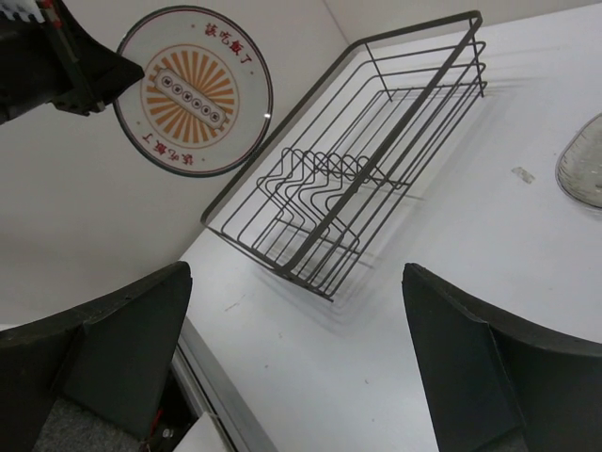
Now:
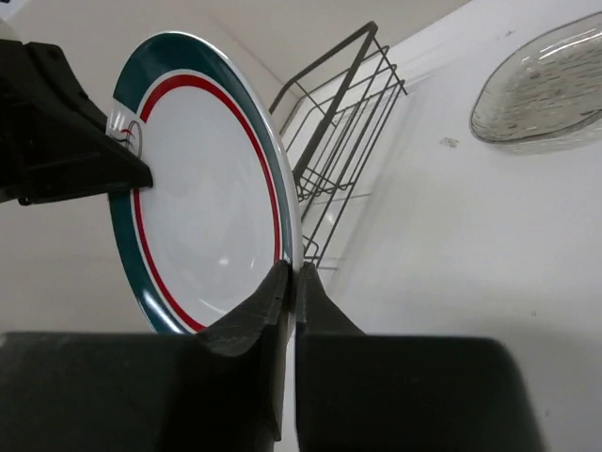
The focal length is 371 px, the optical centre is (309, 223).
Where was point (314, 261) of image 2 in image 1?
[349, 249]
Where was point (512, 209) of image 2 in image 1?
[578, 278]
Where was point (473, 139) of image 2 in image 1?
[553, 183]
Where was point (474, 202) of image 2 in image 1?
[537, 255]
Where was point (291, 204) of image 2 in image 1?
moved
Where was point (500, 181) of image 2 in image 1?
[572, 242]
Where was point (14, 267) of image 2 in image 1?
[40, 172]
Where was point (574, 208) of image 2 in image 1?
out of view
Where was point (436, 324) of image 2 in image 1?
hidden
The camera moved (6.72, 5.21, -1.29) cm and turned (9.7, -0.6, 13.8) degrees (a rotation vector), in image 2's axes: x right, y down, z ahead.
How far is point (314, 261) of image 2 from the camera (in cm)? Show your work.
Match in image 1: (349, 249)
Lens distortion: small
With the camera's turn undone = (349, 249) rotated by (-9.7, 0.6, -13.8) degrees = (367, 302)
Disparity in x = 367 - 314 = 53 px
Pixels from centre = 367 - 309 = 58 px
Depth = (focal length * move right - pixels from centre * move ahead) / disparity = (371 * 6.72 - 58 * (-1.29)) / 53 = (2493.12 - (-74.82)) / 53 = 2567.94 / 53 = 48.5 cm
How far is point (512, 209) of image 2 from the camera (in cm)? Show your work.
Match in image 1: (578, 278)
Lens distortion: small
With the camera's turn undone = (578, 278) rotated by (-9.7, 0.6, -13.8) degrees = (604, 275)
Disparity in x = 604 - 512 = 92 px
Pixels from centre = 604 - 309 = 295 px
Depth = (focal length * move right - pixels from centre * move ahead) / disparity = (371 * 6.72 - 295 * (-1.29)) / 92 = (2493.12 - (-380.55)) / 92 = 2873.67 / 92 = 31.2 cm
